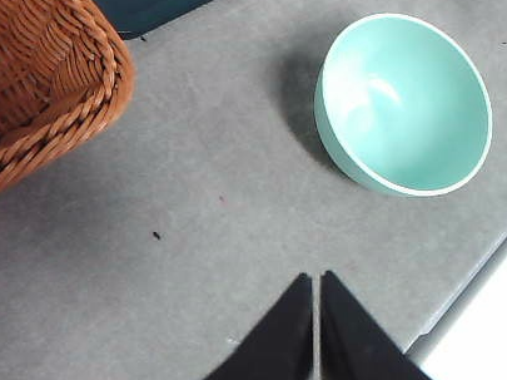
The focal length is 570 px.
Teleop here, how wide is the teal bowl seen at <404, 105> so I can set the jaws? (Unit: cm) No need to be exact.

12 centimetres

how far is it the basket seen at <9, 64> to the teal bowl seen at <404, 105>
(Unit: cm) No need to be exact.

25 centimetres

